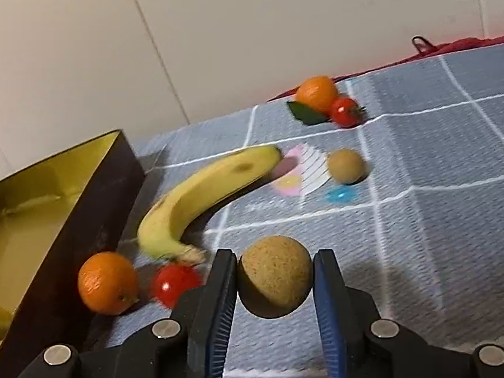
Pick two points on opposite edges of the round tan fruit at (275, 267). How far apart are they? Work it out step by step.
Actual size ≈ 2.8 cm
Endpoints: (275, 235), (275, 318)
Size in the image = 318 - 235 = 83 px
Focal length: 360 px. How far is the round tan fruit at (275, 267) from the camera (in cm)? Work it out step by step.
Distance from the camera = focal length · actual size / size in the image = 360 · 2.8 / 83 = 12.1 cm
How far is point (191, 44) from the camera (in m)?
0.420
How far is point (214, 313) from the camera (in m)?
0.087
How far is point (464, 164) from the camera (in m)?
0.221
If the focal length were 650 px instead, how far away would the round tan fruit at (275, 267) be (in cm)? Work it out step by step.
Distance from the camera = focal length · actual size / size in the image = 650 · 2.8 / 83 = 21.9 cm
